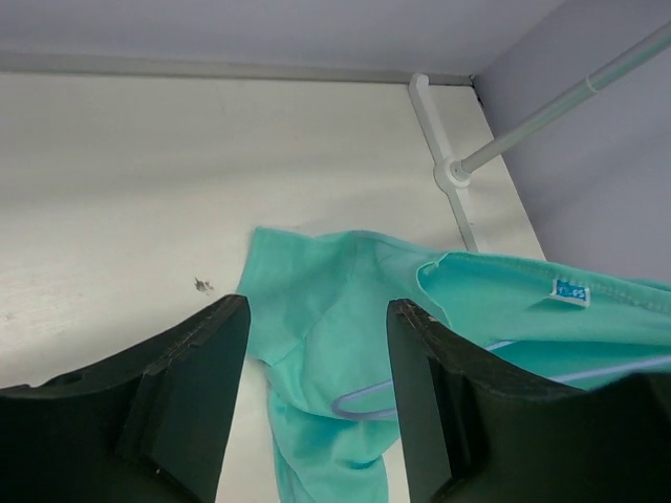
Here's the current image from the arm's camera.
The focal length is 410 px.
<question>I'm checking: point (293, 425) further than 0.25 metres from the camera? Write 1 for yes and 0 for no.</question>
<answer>1</answer>
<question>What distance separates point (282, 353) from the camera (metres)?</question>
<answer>0.436 metres</answer>
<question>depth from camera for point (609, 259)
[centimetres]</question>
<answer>72.1 centimetres</answer>
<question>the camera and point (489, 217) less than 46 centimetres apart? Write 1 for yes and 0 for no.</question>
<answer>0</answer>
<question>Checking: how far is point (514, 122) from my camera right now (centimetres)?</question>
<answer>81.0 centimetres</answer>
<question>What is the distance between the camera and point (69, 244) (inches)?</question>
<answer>15.5 inches</answer>
